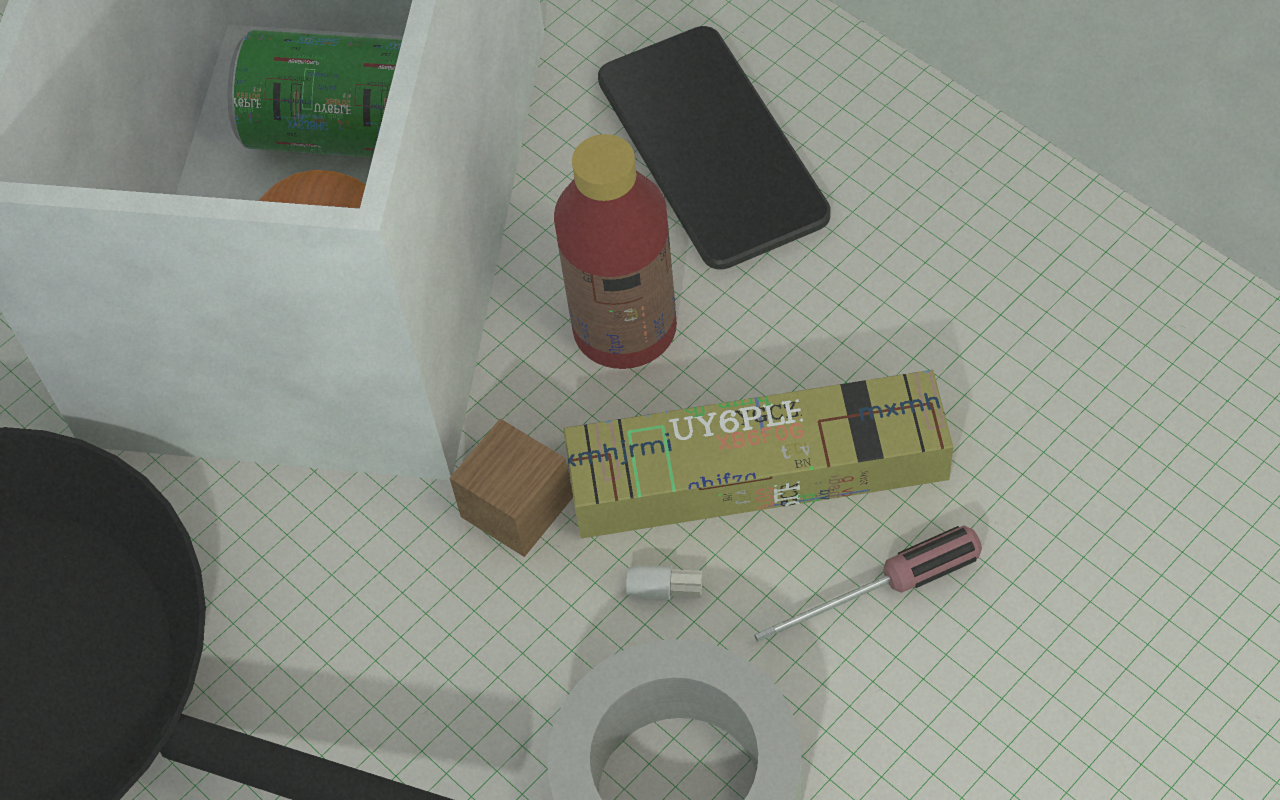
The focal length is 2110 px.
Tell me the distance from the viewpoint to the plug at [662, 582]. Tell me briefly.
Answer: The plug at [662, 582] sits about 103.3 cm away.
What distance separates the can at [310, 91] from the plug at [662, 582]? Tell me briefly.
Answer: About 33.8 cm.
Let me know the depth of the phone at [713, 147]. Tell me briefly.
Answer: About 117.6 cm from the camera.
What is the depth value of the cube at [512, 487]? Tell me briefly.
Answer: 103.4 cm.
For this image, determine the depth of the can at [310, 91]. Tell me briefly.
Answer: The depth is 114.4 cm.
